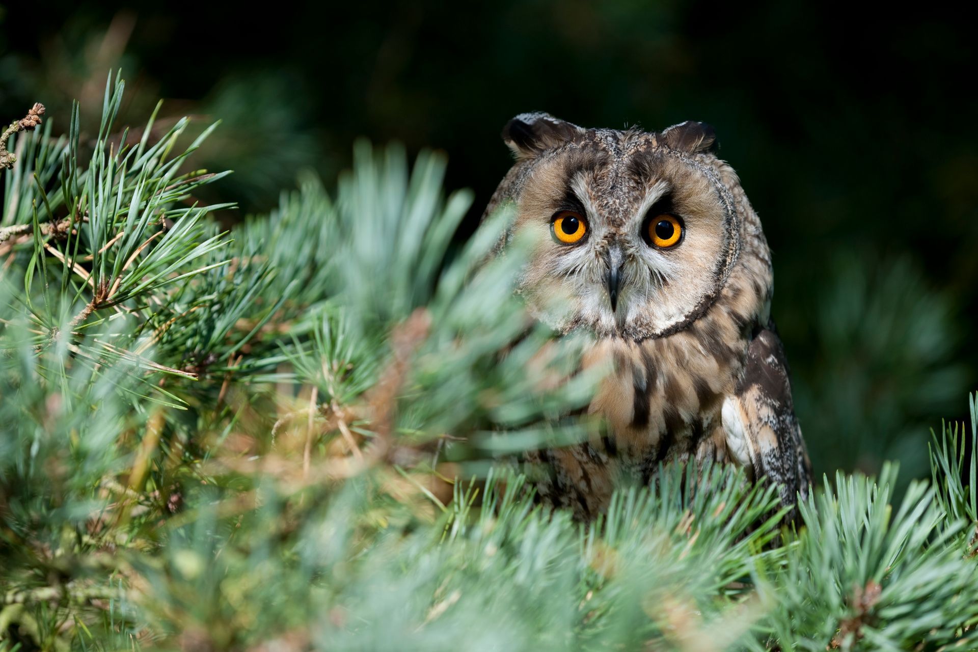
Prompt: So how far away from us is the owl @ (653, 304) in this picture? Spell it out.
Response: thirty-seven centimetres

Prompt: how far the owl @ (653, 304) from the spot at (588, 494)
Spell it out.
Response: seven centimetres

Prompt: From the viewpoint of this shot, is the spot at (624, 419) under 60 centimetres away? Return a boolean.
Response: true

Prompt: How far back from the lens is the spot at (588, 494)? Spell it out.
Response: thirty-six centimetres

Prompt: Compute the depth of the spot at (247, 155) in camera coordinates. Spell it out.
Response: forty-five centimetres

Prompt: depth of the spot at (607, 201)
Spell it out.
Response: thirty-five centimetres

